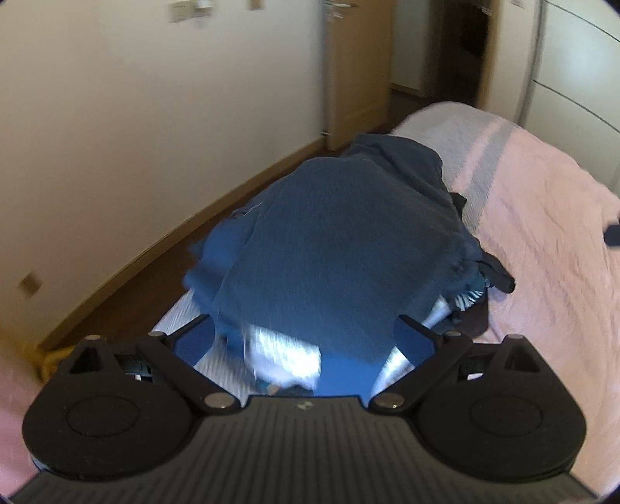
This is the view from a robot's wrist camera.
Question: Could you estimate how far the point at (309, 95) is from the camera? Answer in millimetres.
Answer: Approximately 1832 mm.

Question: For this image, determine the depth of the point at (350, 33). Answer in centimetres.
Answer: Approximately 170 cm.

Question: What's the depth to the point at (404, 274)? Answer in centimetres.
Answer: Approximately 30 cm.

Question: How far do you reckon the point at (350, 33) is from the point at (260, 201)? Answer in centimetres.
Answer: Approximately 208 cm.

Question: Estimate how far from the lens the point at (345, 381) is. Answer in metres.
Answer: Approximately 0.33 m.

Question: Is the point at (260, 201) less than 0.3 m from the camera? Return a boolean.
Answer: False

